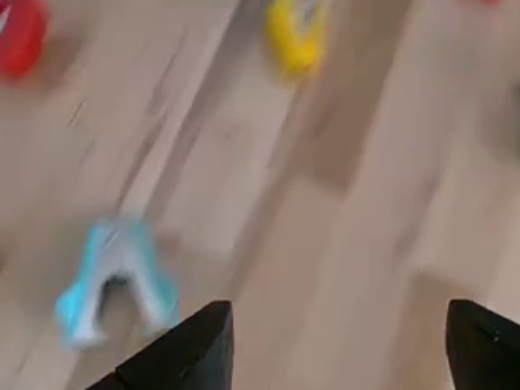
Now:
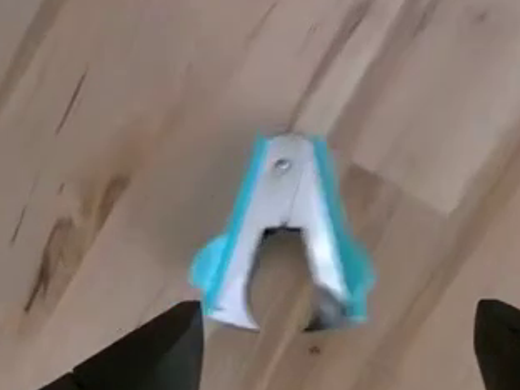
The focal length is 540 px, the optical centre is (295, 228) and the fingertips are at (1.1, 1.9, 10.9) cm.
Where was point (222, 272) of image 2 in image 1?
[76, 310]
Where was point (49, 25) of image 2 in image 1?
out of view
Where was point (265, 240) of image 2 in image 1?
[106, 288]
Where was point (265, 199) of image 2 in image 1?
[103, 261]
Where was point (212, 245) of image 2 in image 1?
[68, 296]
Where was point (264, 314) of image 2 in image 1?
[111, 334]
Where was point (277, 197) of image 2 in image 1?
[111, 259]
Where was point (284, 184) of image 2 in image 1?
[115, 250]
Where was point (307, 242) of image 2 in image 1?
[135, 284]
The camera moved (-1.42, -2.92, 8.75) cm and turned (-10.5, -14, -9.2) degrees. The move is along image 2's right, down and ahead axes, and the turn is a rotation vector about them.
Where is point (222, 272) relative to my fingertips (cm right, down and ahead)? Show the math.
In image 1: (76, 310)
Lens distortion: small
Corrected for the turn = (76, 310) rotated by (10.5, 14, 9.2) degrees = (217, 185)
Shift in y = 185 − 272 = -87 px
Pixels from centre = 185 − 228 = -43 px
Depth = (focal length × move down − pixels from centre × move ahead) / shift = (540 × (-2.92) − (-43) × 8.75) / (-87) = (-1576.8 − (-376.25)) / (-87) = -1200.55 / (-87) = 13.8 cm
Right of the camera = (x − centre x) × depth / focal length = (222 − 295) × 13.8 / 540 = -1.9 cm
Down from the camera = (y − centre y) × depth / focal length = (272 − 228) × 13.8 / 540 = 1.1 cm
From the fingertips = (right, down, depth) − fingertips = (-1.9, 1.1, 13.8) − (1.1, 1.9, 10.9) = (-3.0, -0.8, 2.9) cm
Would closing now pinch that exact spot? no
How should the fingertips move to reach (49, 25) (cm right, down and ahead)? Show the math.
In image 1: out of view, so can't triangulate
Depth ≈ 16.0 cm
Right of the camera = (x − centre x) × depth / focal length = (49 − 295) × 16.0 / 540 = -7.3 cm
Down from the camera = (y − centre y) × depth / focal length = (25 − 228) × 16.0 / 540 = -6.0 cm
From the fingertips = (right, down, depth) − fingertips = (-7.3, -6.0, 16.0) − (1.1, 1.9, 10.9) = (-8.4, -7.9, 5.1) cm
Would closing now pinch that exact spot? no
